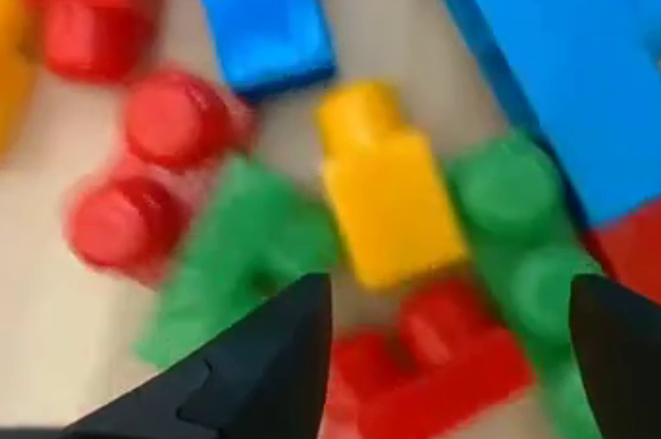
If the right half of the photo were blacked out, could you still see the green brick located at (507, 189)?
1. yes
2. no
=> 2.
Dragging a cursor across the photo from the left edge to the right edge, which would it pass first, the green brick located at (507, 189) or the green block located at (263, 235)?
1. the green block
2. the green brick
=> 1.
